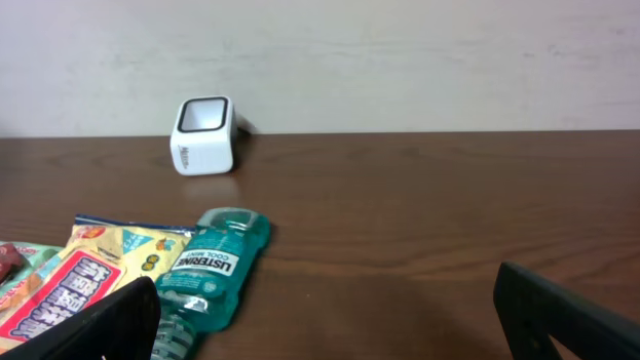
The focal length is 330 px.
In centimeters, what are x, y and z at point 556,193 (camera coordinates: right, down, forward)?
(29.8, 1.7, 41.9)

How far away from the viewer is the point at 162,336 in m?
0.242

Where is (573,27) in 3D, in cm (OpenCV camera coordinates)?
(37.3, -22.5, 48.8)

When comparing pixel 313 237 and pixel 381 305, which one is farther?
pixel 313 237

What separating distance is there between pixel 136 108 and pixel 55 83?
152mm

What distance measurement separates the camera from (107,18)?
542 millimetres

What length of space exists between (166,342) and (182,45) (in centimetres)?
48.0

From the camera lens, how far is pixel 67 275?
28.9 centimetres

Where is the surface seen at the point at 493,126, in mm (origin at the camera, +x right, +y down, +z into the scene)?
(301, -93, 577)

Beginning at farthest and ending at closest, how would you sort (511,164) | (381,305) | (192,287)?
(511,164) → (381,305) → (192,287)

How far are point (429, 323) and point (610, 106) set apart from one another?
0.526m

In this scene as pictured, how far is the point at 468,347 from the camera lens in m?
0.254

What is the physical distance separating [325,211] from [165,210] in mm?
208

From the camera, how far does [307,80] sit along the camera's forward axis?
565mm

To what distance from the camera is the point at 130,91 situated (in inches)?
23.88

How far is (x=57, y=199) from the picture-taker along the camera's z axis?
0.466 m

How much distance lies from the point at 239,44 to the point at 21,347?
0.551 metres

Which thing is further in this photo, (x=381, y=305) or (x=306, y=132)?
(x=306, y=132)

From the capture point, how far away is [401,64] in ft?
1.762

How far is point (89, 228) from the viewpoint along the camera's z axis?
1.060ft

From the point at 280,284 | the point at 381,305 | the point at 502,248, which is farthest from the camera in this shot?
the point at 502,248

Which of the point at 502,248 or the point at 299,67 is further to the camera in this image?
the point at 299,67

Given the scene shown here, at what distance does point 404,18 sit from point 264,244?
392 millimetres
